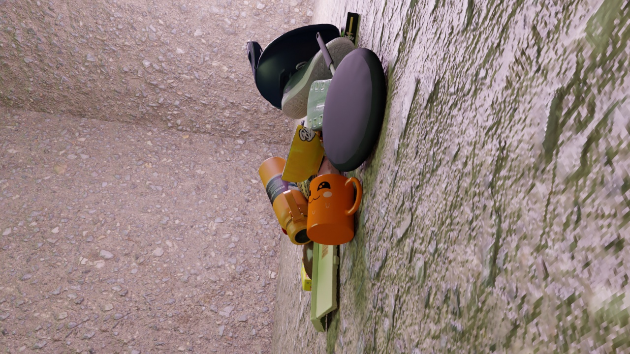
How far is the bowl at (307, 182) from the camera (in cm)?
100.5
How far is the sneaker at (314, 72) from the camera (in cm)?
100.2
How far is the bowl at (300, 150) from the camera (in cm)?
91.2
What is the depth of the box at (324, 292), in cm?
88.8
